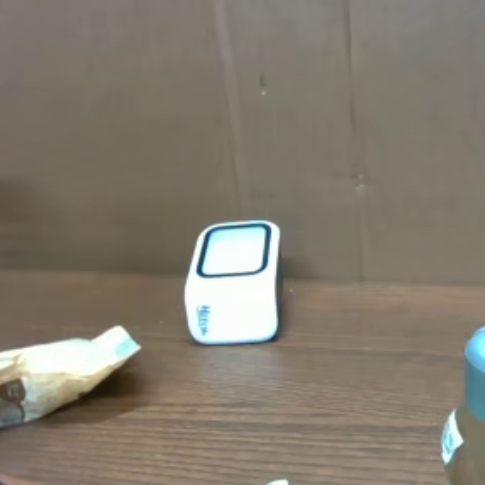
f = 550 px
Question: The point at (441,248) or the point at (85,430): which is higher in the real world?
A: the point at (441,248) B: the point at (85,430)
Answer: A

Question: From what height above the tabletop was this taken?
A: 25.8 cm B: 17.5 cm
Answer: A

